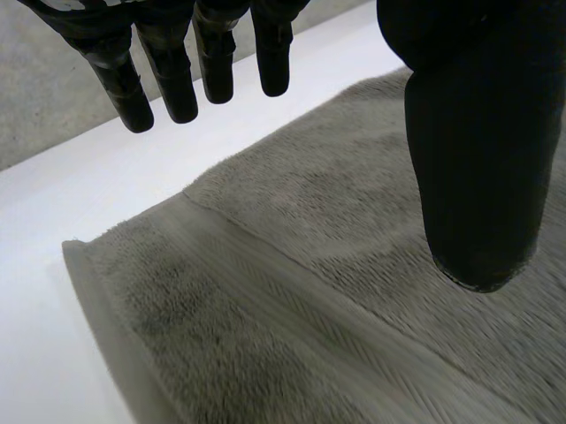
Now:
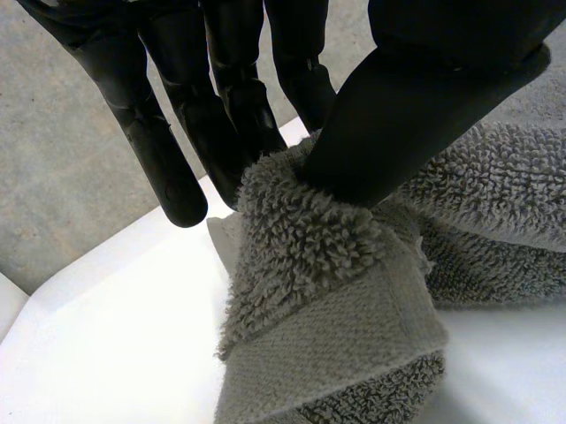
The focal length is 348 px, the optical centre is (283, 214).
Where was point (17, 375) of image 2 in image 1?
out of view
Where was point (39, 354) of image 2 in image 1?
out of view
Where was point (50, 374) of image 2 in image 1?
out of view
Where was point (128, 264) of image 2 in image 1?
out of view
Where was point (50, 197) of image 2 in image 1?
out of view
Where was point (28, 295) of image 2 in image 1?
out of view
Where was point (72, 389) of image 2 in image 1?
out of view
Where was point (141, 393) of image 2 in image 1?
out of view
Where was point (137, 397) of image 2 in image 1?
out of view
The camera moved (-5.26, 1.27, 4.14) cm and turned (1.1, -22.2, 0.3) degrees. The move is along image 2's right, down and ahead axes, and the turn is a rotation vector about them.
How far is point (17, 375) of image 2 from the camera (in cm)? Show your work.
In image 1: out of view, so can't triangulate
Depth ≈ 33.7 cm
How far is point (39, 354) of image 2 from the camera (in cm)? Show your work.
In image 1: out of view, so can't triangulate
Depth ≈ 35.1 cm
